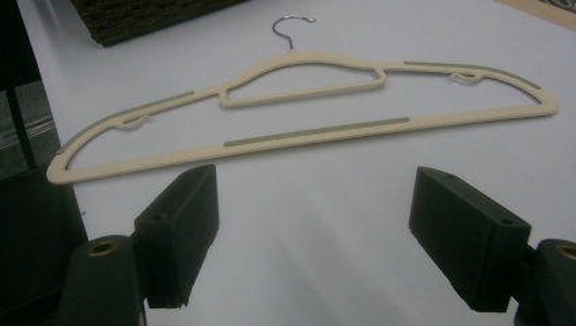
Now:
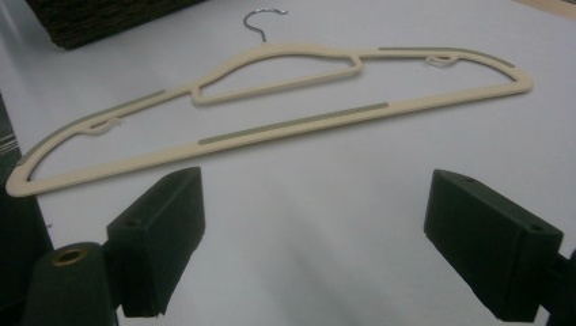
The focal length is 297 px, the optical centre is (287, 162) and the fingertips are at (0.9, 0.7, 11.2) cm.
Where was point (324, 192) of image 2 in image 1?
[339, 200]
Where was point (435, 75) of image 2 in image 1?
[458, 92]
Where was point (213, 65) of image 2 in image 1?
[241, 69]
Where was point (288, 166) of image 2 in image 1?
[307, 173]
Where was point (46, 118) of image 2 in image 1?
[84, 111]
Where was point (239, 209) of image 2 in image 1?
[257, 211]
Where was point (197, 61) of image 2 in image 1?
[226, 65]
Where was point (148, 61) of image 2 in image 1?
[180, 62]
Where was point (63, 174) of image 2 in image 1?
[97, 165]
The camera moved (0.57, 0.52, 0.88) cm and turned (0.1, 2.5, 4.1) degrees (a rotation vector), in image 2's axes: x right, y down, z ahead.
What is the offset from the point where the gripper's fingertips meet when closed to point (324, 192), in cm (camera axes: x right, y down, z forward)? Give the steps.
Same point in image 1: (339, 200)
Lens distortion: small
With the camera's turn undone = (339, 200) rotated by (-0.1, -2.5, -4.1) degrees = (328, 197)
Parallax in y = 197 − 192 = 5 px, too small to triangulate
Depth by eye ≈ 19.8 cm
Right of the camera = (x − centre x) × depth ÷ focal length = (324 − 287) × 19.8 ÷ 297 = 2.5 cm
Down from the camera = (y − centre y) × depth ÷ focal length = (192 − 162) × 19.8 ÷ 297 = 2.0 cm
Offset = (right, down, depth) − fingertips = (2.5, 2.0, 19.8) − (0.9, 0.7, 11.2) = (1.6, 1.3, 8.6) cm
Between the fingers? no
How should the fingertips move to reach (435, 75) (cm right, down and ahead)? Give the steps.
Same point in image 1: (458, 92)
Lens distortion: small
With the camera's turn undone = (458, 92) rotated by (-0.1, -2.5, -4.1) degrees = (436, 83)
Parallax in y = 83 − 75 = 8 px, too small to triangulate
Depth by eye ≈ 26.6 cm
Right of the camera ≈ 13.4 cm
Down from the camera ≈ -7.9 cm
Offset = (right, down, depth) − fingertips = (13.4, -7.9, 26.6) − (0.9, 0.7, 11.2) = (12.5, -8.6, 15.4) cm
Between the fingers? no
